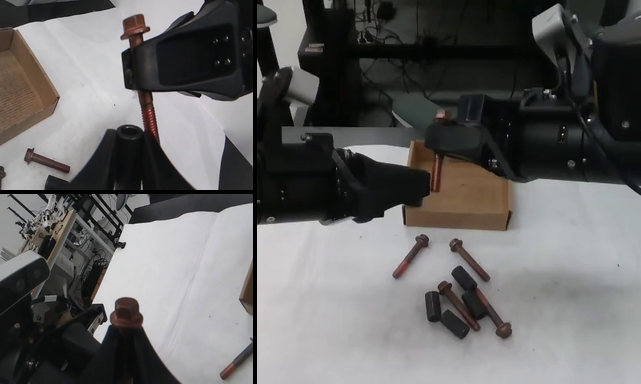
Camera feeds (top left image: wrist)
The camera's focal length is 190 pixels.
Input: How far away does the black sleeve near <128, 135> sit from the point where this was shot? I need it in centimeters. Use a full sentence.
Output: Seen from the camera, the black sleeve near <128, 135> lies at a depth of 10.3 cm.
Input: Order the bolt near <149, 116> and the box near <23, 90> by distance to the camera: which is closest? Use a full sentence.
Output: Between the bolt near <149, 116> and the box near <23, 90>, the one more in the foreground is the bolt.
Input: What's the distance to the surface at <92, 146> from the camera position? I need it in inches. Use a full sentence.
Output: From the viewpoint of this photo, the surface at <92, 146> is 12.5 in away.
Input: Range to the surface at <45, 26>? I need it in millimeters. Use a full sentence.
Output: In camera coordinates, the surface at <45, 26> has a depth of 421 mm.
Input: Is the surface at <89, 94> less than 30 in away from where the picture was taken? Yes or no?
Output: yes
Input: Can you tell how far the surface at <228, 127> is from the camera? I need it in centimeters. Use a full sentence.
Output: The range from the camera to the surface at <228, 127> is 53.5 cm.
